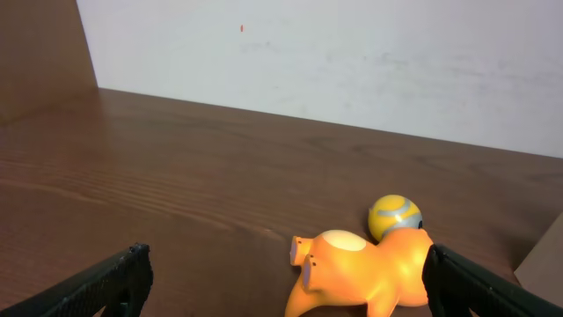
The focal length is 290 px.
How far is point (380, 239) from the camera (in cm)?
30.9
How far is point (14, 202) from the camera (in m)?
0.335
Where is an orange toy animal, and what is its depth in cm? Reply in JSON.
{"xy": [369, 273], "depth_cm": 22.4}
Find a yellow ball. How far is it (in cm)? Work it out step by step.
Pixel: (395, 216)
Edges: (368, 223), (417, 207)
Span in the image = sqrt((417 - 368)**2 + (223 - 207)**2) = 52 px
Actual span ~ 5.5 cm
Distance = focal length * actual span / span in the image = 290 * 5.5 / 52 = 30.7 cm
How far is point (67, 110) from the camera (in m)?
0.552
